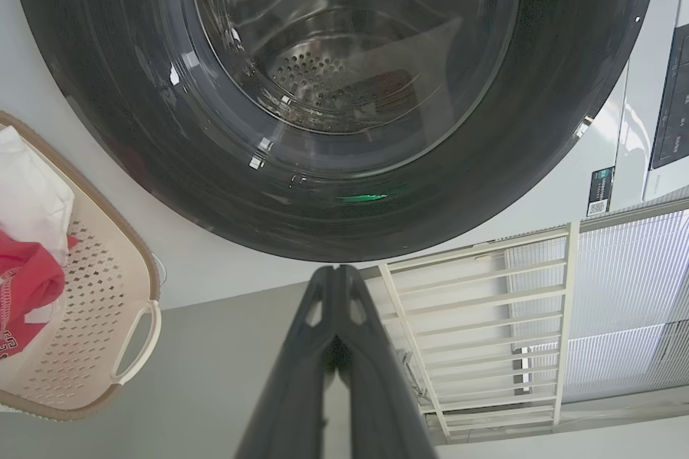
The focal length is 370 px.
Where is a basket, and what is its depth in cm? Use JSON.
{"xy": [105, 293], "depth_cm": 52.1}
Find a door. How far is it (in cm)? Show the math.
Location: (98, 101)
Opposite edges: (70, 104), (603, 104)
Apparent size = 603 − 70 = 533 px
Physical size ≈ 49.6 cm
Depth = focal length × physical size ÷ apparent size = 370 × 49.6 ÷ 533 = 34.4 cm
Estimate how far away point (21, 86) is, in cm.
37.3
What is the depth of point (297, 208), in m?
0.435
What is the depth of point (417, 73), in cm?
37.5
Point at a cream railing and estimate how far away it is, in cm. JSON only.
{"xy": [481, 323], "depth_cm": 213.8}
